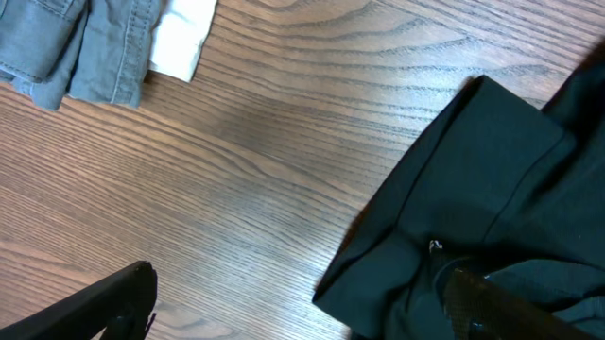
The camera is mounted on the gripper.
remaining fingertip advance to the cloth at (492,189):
10.8 centimeters
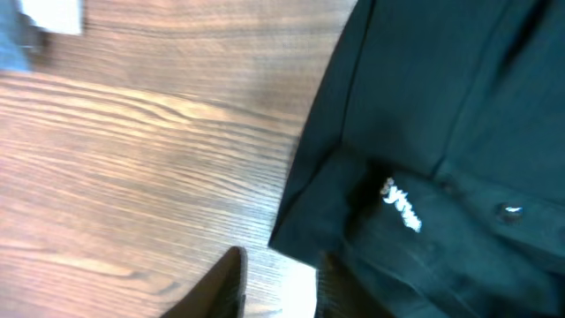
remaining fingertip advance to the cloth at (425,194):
6.8 centimeters
